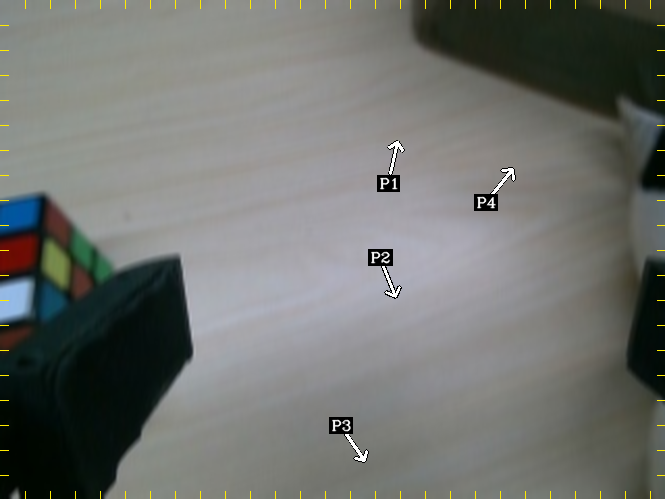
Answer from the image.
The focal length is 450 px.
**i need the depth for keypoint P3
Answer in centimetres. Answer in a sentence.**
Looking through the camera, keypoint P3 is about 17.6 cm away.

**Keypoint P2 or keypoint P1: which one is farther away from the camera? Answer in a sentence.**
Between keypoint P2 and keypoint P1, the one lying at greater depth is keypoint P1.

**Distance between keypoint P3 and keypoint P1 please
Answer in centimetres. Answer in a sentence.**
As the crow flies, keypoint P3 to keypoint P1 is 17.4 cm.

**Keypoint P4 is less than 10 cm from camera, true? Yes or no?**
No

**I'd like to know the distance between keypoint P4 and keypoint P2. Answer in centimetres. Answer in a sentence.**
The actual distance between keypoint P4 and keypoint P2 is close to 10.7 cm.

